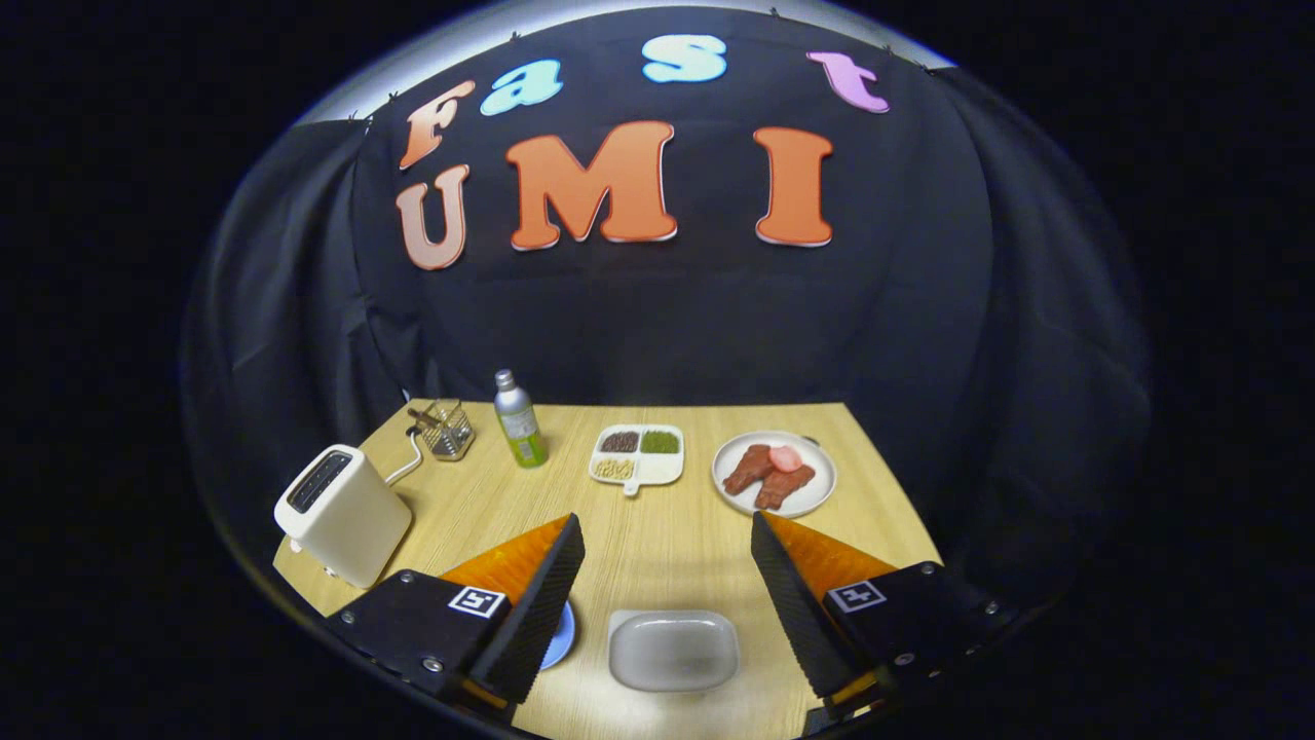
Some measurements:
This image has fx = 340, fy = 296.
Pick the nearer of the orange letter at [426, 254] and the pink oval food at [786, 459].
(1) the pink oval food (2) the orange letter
1
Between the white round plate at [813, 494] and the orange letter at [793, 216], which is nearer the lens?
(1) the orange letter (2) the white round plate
2
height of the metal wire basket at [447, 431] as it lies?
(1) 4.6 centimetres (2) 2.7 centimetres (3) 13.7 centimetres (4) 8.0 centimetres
3
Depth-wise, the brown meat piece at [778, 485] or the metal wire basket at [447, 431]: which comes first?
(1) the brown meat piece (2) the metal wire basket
1
